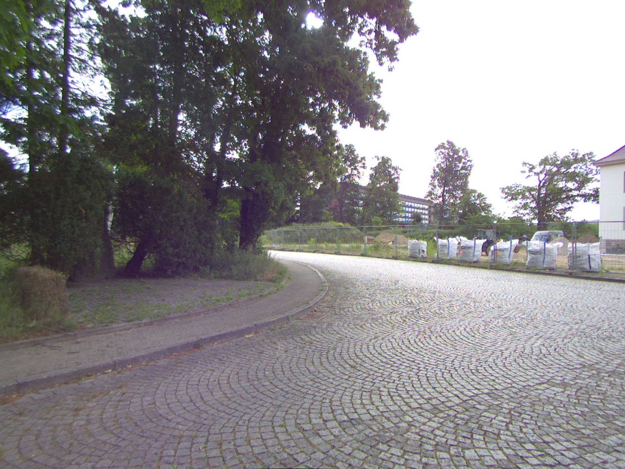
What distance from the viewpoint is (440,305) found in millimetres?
8522

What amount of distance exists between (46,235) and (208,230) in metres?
5.94

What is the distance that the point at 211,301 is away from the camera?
800 cm

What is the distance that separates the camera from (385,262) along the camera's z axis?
1934 cm

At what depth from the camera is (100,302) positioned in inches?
282

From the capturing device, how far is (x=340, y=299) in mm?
9345

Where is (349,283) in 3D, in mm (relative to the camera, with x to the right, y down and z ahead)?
(1170, 1509, 12317)

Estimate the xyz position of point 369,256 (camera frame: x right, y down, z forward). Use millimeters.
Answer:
(3464, 1298, 23670)

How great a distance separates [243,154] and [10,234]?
1471cm

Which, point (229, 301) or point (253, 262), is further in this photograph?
point (253, 262)

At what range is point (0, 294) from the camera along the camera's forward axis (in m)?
6.81

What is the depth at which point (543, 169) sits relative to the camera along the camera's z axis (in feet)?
260

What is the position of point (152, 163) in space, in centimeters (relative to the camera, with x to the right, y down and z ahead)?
(-588, -250, 1383)

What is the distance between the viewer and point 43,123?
8485 mm

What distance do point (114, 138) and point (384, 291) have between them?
8.81 m

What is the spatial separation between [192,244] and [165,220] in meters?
1.46

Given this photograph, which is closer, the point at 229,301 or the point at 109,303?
the point at 109,303

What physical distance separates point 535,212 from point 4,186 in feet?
276

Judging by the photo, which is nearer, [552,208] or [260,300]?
[260,300]

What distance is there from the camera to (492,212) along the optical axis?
249 ft

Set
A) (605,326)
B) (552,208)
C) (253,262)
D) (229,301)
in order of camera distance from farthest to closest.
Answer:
(552,208)
(253,262)
(229,301)
(605,326)

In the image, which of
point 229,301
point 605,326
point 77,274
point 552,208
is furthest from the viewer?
point 552,208

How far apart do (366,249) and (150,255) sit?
58.8ft
